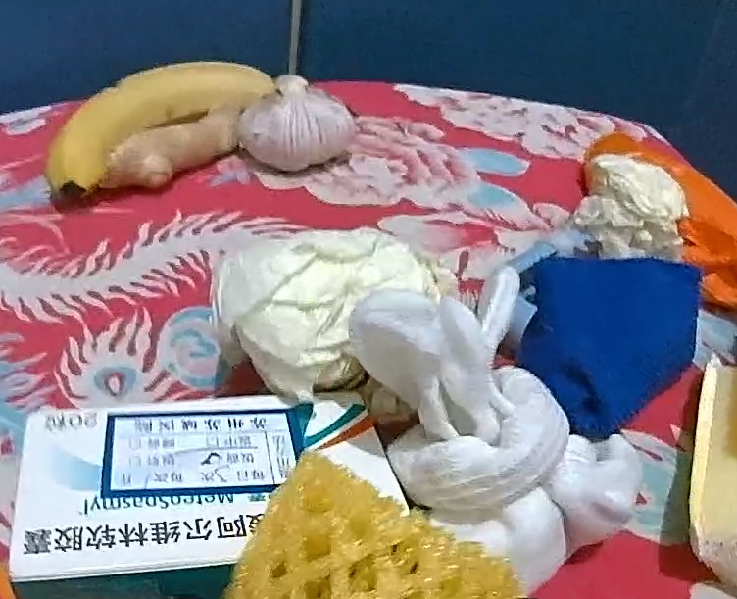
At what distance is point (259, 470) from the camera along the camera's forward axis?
131 mm

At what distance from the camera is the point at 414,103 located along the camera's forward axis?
384 mm

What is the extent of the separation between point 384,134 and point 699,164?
0.602 metres

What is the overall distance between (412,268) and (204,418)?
6.4cm

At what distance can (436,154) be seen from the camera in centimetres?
32.4

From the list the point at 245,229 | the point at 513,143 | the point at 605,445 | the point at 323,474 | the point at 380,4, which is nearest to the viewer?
the point at 323,474

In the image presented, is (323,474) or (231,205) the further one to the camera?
(231,205)

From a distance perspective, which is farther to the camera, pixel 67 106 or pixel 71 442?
pixel 67 106

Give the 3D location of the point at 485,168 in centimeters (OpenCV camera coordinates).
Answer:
(6.2, -7.3, 31.9)

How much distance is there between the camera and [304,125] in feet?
0.902

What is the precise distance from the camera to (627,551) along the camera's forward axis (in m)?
0.151

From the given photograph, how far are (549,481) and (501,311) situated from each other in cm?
4.0

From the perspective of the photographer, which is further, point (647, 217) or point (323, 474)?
point (647, 217)

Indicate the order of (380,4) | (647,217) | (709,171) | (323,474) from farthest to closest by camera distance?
(709,171)
(380,4)
(647,217)
(323,474)

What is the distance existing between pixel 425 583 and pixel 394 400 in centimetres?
5.5

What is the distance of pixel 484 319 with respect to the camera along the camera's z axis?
13.1cm

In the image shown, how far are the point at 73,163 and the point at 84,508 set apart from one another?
0.614ft

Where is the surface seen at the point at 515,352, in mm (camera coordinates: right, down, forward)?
(49, 17, 199)

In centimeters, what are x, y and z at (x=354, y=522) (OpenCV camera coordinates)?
(-0.3, 4.0, 10.4)

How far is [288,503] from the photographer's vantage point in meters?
0.107

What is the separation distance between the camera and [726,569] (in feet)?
0.451

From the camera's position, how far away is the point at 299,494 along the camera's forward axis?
0.352 ft

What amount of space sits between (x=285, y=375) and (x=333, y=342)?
1.6 cm
